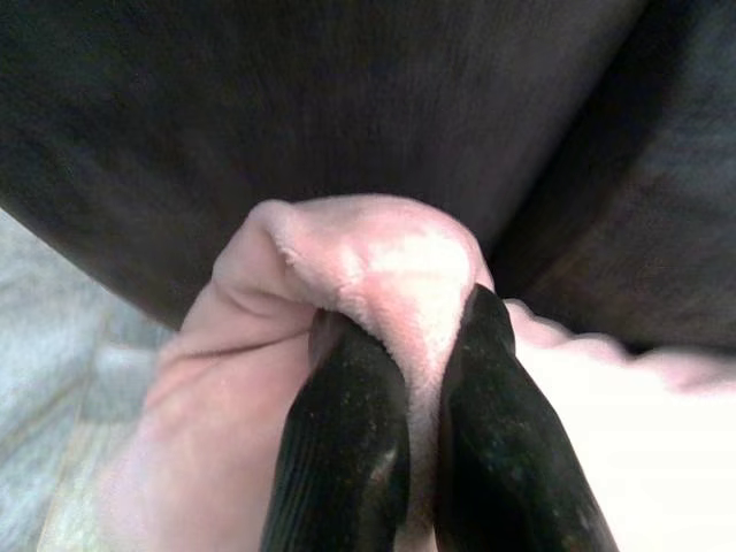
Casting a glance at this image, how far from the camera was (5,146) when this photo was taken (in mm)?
141

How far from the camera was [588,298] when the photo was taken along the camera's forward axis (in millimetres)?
155

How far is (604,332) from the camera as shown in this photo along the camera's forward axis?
0.161m

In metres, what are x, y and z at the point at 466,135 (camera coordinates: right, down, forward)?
(0.028, -0.040, 0.135)

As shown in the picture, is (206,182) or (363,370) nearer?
(363,370)

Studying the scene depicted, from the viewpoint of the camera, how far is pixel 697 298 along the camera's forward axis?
0.464ft

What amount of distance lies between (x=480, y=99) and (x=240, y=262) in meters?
0.076

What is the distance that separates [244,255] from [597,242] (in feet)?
0.352

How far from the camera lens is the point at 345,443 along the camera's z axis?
0.055m

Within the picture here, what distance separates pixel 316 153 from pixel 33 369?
45.4 centimetres

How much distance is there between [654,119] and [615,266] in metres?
0.046

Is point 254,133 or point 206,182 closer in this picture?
point 254,133

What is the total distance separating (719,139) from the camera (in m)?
0.105

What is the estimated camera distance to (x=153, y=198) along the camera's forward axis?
16.5cm

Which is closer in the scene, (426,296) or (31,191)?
(426,296)

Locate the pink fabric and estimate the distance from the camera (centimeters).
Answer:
(368,258), 7.4 centimeters

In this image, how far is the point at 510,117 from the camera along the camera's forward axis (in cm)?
13.2

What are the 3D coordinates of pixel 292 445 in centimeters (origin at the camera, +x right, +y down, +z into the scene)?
(-0.9, 2.1, 5.6)
